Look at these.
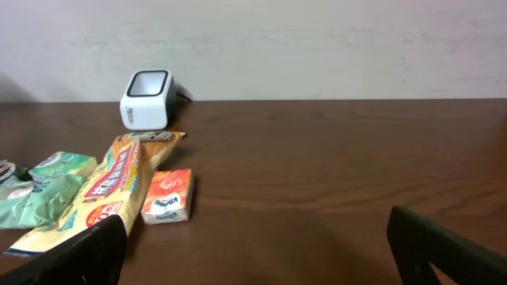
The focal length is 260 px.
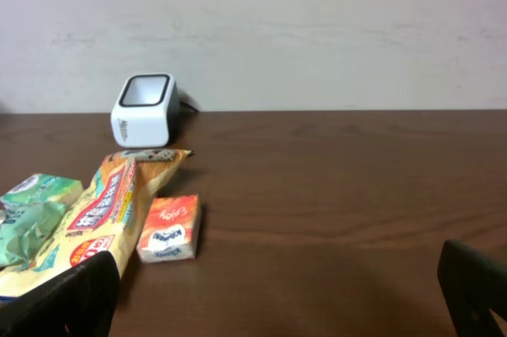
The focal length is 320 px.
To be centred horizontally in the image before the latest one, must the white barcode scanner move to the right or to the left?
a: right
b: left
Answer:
a
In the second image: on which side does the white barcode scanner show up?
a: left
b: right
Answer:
a
